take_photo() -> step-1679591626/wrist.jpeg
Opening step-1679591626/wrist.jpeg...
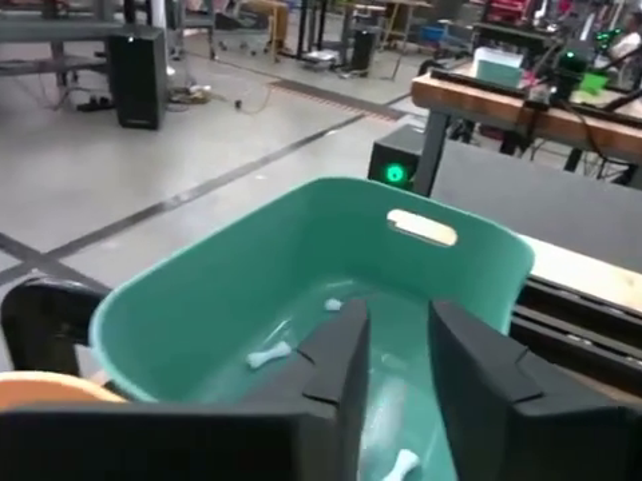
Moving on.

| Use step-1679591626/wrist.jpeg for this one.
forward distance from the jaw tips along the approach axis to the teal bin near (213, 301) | 3.5 inches |
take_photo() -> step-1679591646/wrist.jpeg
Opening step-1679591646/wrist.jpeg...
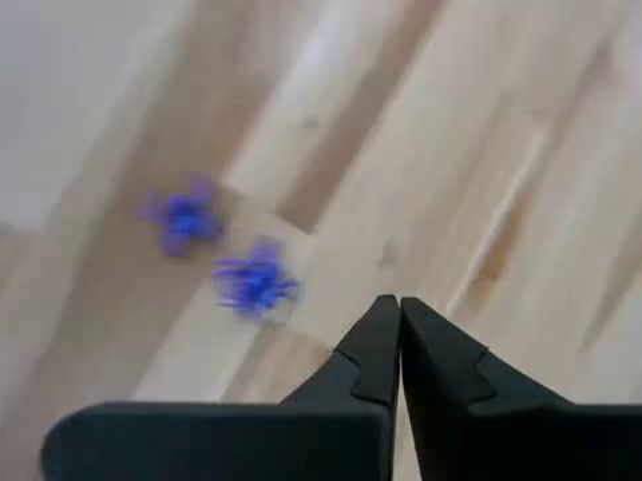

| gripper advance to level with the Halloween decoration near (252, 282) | 2.7 inches |
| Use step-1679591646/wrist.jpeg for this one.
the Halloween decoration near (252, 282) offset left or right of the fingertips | left 2.3 inches |
